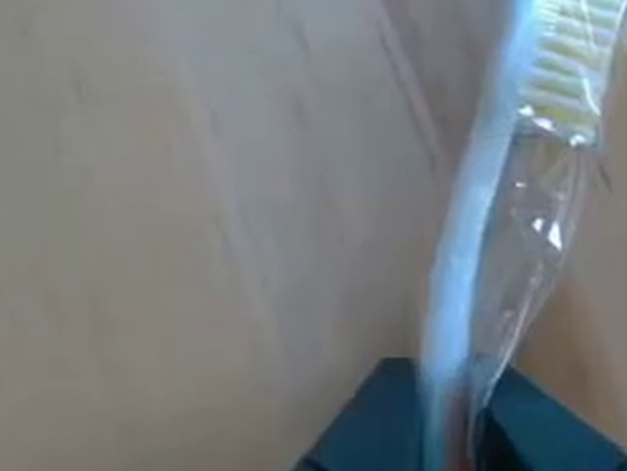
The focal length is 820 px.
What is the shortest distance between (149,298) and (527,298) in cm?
5.1

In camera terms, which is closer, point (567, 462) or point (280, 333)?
point (567, 462)

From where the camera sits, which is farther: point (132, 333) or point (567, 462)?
point (132, 333)

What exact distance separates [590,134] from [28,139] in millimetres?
78

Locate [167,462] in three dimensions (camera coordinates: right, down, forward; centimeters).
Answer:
(-1.9, 3.0, 10.9)

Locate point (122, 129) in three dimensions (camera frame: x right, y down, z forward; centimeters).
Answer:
(-2.7, -1.5, 11.8)

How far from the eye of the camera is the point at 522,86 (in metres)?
0.106

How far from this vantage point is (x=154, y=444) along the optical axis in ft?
0.359

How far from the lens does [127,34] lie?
0.121m

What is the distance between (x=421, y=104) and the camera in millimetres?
111

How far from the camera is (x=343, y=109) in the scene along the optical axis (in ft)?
0.371

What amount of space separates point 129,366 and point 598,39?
0.077 metres

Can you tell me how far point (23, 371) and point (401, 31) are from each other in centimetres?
7.0

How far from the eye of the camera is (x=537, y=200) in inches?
4.13

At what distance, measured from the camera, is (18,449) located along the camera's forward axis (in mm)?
113

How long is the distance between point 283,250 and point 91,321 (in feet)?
0.092

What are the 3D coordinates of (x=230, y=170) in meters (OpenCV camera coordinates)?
(-0.011, -0.009, 0.114)

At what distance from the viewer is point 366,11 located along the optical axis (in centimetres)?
11.5

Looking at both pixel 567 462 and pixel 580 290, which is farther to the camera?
pixel 580 290

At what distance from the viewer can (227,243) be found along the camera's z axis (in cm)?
11.3
